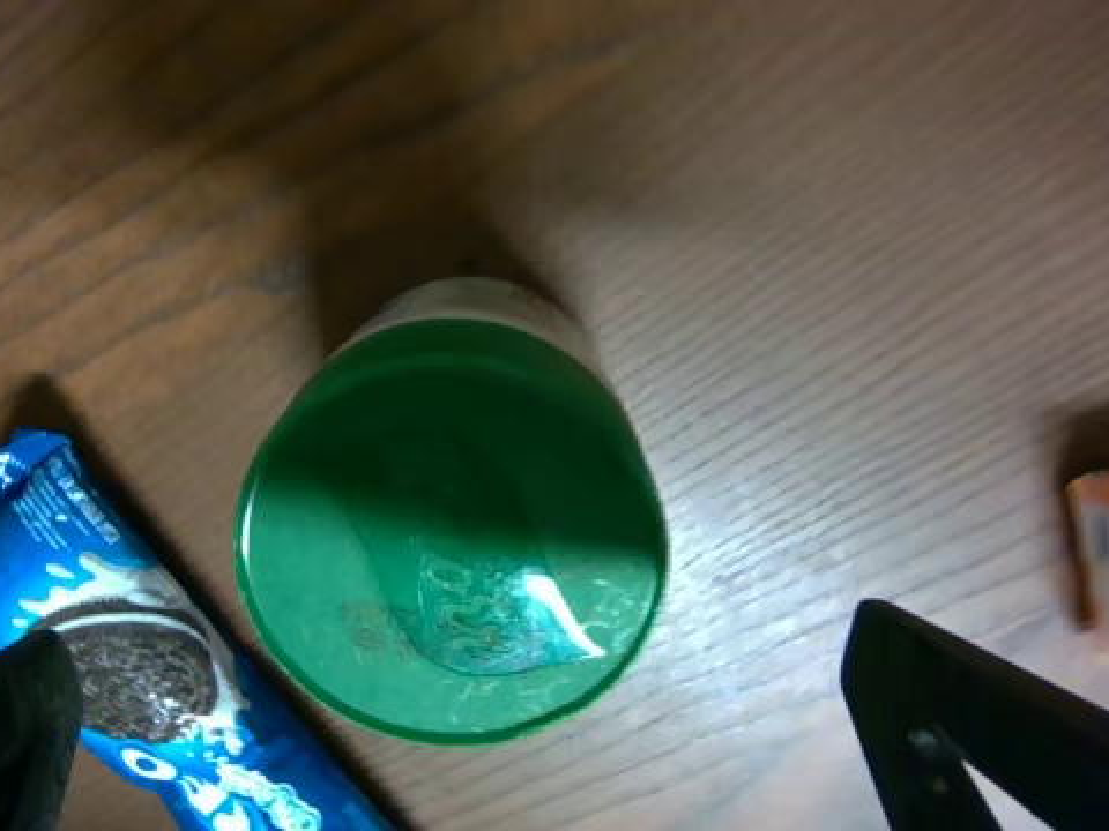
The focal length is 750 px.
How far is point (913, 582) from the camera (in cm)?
19.7
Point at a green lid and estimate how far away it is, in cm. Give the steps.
Location: (456, 550)
Edge pixels: (239, 530), (664, 530)
Span in the image = 664 - 239 = 425 px
Real span ≈ 6.2 cm
Distance from the camera = focal length · real span / span in the image = 750 · 6.2 / 425 = 10.9 cm
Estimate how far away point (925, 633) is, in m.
0.080
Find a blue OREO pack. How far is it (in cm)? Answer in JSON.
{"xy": [24, 562], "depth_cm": 18.4}
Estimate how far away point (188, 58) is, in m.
0.174
